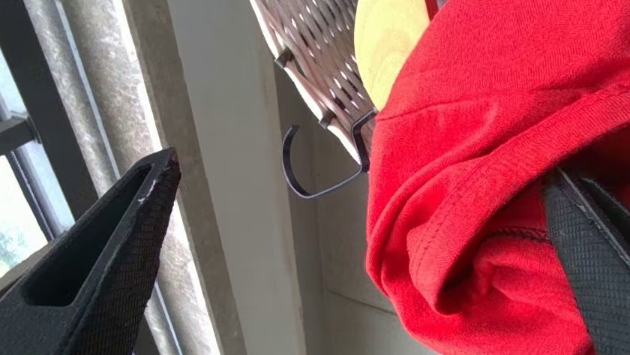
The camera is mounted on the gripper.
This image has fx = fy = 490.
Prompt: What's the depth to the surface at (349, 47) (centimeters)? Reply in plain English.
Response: It's roughly 28.3cm from the lens.

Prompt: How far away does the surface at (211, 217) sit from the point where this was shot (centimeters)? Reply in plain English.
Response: It's 51.6cm away.

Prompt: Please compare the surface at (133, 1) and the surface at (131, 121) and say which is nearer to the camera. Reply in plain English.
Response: The surface at (133, 1) is nearer the lens.

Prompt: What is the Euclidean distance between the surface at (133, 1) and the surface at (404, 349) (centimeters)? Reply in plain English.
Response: The distance is about 73.0cm.

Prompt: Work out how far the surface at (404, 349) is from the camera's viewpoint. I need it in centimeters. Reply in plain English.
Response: That's 87.3cm.

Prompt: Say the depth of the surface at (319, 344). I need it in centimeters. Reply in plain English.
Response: The surface at (319, 344) sits about 93.9cm away.

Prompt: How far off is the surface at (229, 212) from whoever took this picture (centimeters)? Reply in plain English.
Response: It's roughly 55.0cm from the lens.

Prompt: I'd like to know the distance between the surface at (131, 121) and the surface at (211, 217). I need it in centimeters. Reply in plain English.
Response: About 13.1cm, straight-line.

